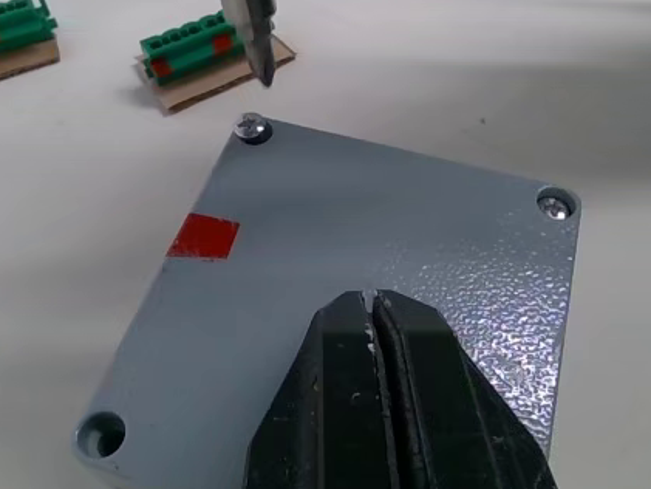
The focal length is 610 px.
Input: How far away does the grey lid at pixel (359, 232) sit from the point where this was shot?
1: 110mm
2: 208mm
Output: 1
Input: I'd like the distance from the camera to the screw at pixel (252, 127).
1: 253mm
2: 1113mm
3: 530mm
4: 120mm
Output: 4
Input: Guess how far pixel (314, 44) is from the lens.
1: 49mm
2: 195mm
3: 390mm
4: 97mm
Output: 2
Input: Which is nearest the camera out of pixel (272, 163) and pixel (212, 395)?
1: pixel (272, 163)
2: pixel (212, 395)
Output: 2
Input: Say the depth of pixel (458, 458).
1: 59mm
2: 93mm
3: 37mm
4: 24mm
Output: 1
Input: I'm wondering how far pixel (303, 70) is from the grey lid at pixel (359, 232).
1: 199mm
2: 45mm
3: 95mm
4: 417mm
Output: 3
Input: How big is the depth gap between pixel (303, 70) and pixel (149, 482)?
1: 439mm
2: 221mm
3: 111mm
4: 56mm
Output: 3
Input: Say the depth of pixel (167, 93).
1: 296mm
2: 180mm
Output: 2
